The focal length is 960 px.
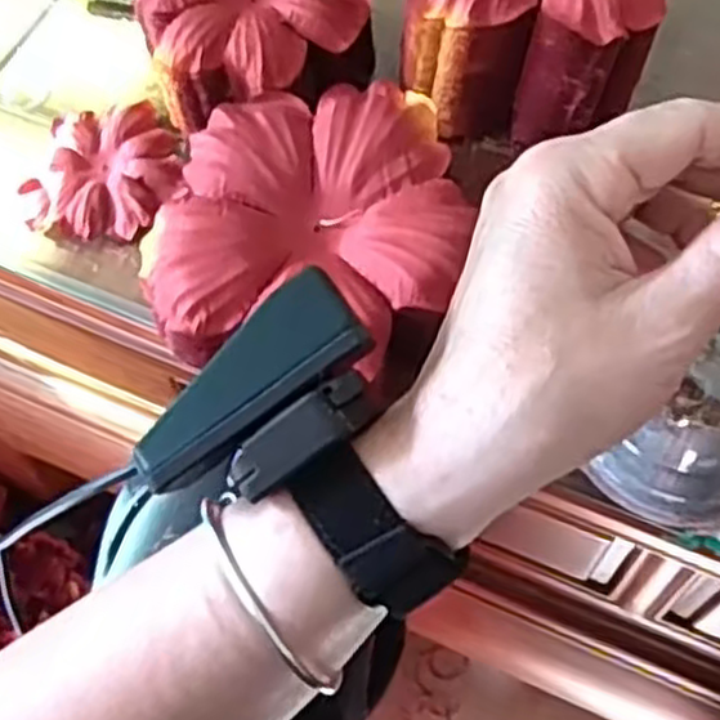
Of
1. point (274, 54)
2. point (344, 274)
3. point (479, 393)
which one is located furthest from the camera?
point (274, 54)

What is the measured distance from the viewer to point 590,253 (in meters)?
0.246

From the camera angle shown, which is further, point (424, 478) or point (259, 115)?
point (259, 115)

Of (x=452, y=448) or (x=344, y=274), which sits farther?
(x=344, y=274)

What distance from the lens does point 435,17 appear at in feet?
1.305

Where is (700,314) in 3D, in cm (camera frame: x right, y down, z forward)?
(8.5, -1.1, 24.4)

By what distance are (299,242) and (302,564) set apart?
0.538ft

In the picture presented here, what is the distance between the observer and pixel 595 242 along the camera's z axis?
0.813ft

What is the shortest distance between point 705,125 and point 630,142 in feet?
0.072

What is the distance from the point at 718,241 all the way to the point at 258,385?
0.125m

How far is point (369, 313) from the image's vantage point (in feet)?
1.188

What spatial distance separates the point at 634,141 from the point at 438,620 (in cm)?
59.9

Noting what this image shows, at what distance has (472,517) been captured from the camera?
25.0 cm

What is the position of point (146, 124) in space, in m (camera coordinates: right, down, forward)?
(-0.104, -0.115, 0.462)

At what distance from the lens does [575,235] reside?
0.803 ft

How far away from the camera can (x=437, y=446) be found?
9.72 inches

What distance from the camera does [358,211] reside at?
1.268ft

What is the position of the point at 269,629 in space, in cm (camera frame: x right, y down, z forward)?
(-2.4, 7.1, 25.7)

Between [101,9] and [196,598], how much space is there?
14.93 inches

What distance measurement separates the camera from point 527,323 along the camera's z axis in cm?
24.2

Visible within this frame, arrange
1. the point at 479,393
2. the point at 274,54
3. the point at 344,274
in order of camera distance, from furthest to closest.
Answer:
the point at 274,54 > the point at 344,274 > the point at 479,393

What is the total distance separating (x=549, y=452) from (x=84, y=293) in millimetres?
278

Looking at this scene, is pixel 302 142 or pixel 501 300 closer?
pixel 501 300
